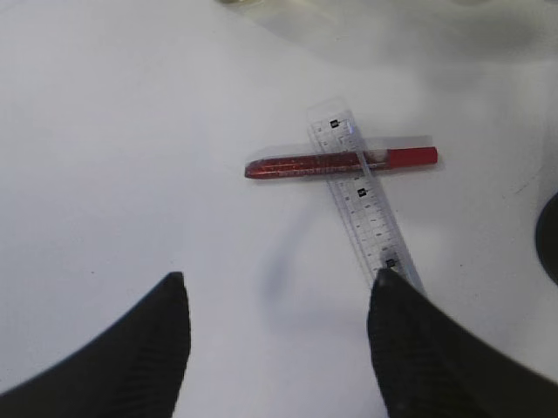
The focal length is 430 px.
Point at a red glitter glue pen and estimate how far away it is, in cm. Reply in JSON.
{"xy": [340, 161], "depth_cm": 28.8}
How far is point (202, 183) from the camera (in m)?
0.30
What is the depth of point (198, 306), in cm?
29.7
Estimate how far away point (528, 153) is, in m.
0.30
